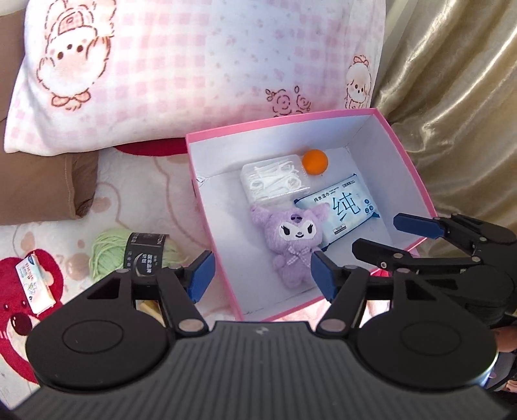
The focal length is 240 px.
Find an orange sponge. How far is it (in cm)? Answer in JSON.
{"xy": [315, 162], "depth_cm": 34.5}
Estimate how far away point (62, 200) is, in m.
0.24
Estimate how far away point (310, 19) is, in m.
0.29
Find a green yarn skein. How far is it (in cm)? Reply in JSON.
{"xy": [110, 255], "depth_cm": 21.1}
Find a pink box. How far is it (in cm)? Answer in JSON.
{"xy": [414, 176], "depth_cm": 28.8}
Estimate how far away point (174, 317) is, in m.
0.06
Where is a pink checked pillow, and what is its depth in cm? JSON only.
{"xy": [194, 71], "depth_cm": 26.6}
